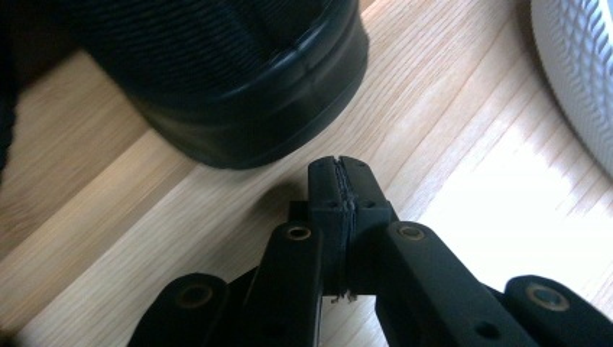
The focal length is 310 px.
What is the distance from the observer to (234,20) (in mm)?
68

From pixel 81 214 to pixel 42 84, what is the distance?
6.4 centimetres

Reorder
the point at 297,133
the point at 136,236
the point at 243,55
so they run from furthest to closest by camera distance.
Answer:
the point at 136,236, the point at 297,133, the point at 243,55

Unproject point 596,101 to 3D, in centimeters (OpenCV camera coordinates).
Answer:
(10.5, -2.6, 11.3)

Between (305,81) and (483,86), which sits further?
(483,86)

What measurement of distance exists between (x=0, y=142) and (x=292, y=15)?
13.7 centimetres

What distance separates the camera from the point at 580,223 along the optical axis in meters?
0.12

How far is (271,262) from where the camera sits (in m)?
0.06

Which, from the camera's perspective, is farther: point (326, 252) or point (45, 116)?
point (45, 116)

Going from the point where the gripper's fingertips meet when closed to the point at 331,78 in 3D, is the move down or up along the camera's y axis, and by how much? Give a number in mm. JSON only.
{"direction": "up", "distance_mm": 36}

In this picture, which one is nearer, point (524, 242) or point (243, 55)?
point (243, 55)

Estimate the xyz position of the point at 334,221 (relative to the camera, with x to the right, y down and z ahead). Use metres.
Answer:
(0.007, 0.012, 0.078)

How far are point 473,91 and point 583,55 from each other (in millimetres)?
36

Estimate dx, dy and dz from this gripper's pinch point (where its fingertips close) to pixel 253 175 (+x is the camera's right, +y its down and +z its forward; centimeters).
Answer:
(-3.1, -0.7, 1.3)

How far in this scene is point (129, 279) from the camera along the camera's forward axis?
11.8 centimetres

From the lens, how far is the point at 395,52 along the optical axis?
137mm

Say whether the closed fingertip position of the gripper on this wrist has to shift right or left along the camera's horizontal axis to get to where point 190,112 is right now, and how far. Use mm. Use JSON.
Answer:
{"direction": "left", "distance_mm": 40}

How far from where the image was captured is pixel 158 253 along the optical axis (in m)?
0.12

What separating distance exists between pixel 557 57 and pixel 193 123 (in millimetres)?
135

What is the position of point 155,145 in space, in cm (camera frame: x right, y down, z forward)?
(-6.0, -1.1, 12.5)

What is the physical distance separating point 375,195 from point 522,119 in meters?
0.09

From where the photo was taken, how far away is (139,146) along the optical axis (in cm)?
12.5

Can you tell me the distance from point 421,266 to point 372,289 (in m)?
0.03

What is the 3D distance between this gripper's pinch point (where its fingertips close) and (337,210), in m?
0.04

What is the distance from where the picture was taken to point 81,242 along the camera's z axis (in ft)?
0.38

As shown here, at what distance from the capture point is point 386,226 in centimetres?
7.8

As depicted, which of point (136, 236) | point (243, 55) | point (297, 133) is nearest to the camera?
point (243, 55)
